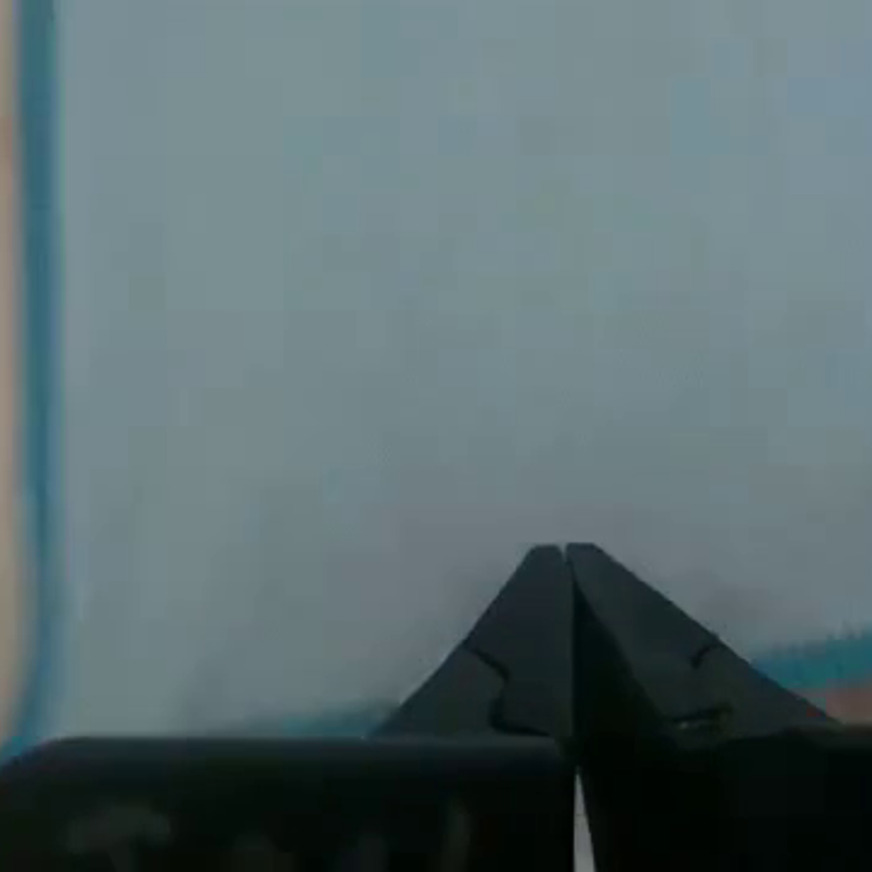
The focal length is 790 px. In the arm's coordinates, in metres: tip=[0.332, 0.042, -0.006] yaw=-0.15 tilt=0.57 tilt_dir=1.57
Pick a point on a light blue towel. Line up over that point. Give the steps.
Light blue towel: pixel (737, 289)
Going straight down, the gripper lands at: (557, 576)
Offset right in the image ≈ 0.029 m
Offset up in the image ≈ 0.045 m
Image right, in the arm's axes = (cos(yaw), sin(yaw)) = (cos(-0.15), sin(-0.15)) = (0.989, -0.149)
Image up, in the arm's axes = (-sin(yaw), cos(yaw)) = (0.149, 0.989)
Move = offset right × image right + offset up × image up = 0.029 × (0.989, -0.149) + 0.045 × (0.149, 0.989) = (0.035, 0.040) m
New position = tip + move = (0.332, 0.042) + (0.035, 0.040) = (0.367, 0.082) m
Distance to move = √(0.035² + 0.040²) = 0.053 m
Lined up already (within 0.02 m)? 0.053 ≥ 0.02, so no
